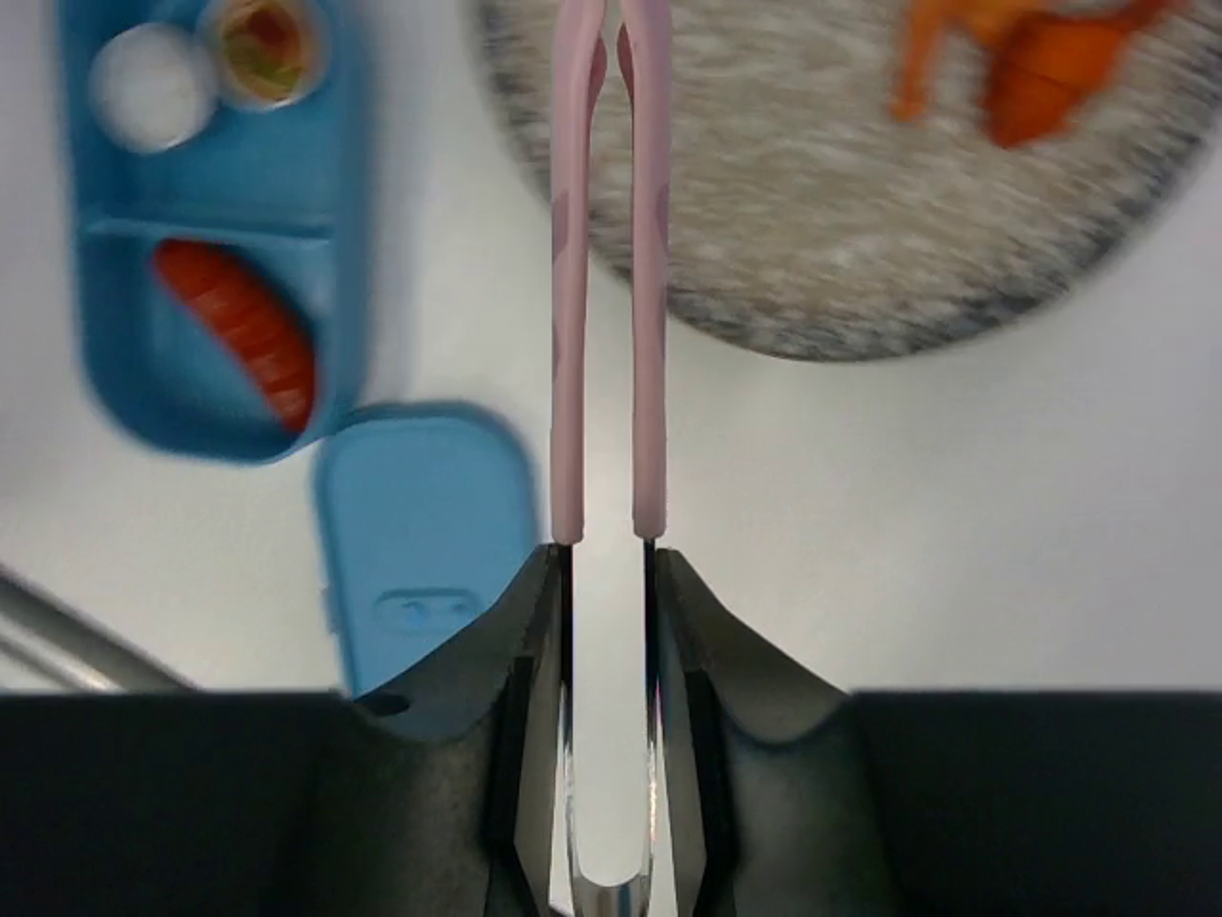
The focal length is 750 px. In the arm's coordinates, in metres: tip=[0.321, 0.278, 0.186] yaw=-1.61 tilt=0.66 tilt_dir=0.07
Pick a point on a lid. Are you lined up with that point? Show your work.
Lid: pixel (422, 488)
Where the gripper would land if it went straight down: (648, 425)
Offset right in the picture ≈ -0.098 m
Offset up in the picture ≈ -0.027 m
Picture right, in the arm's axes = (cos(yaw), sin(yaw)) = (cos(-1.61), sin(-1.61)) = (-0.039, -0.999)
Picture up, in the arm's axes = (-sin(yaw), cos(yaw)) = (0.999, -0.039)
Move = offset right * picture right + offset up * picture up = -0.098 * (-0.039, -0.999) + (-0.027) * (0.999, -0.039) = (-0.023, 0.099) m
Target = tip + move = (0.321, 0.278) + (-0.023, 0.099) = (0.298, 0.377) m
Distance to move = sqrt((-0.023)^2 + 0.099^2) = 0.102 m
Lined up (within 0.02 m)? 0.102 >= 0.02, so no
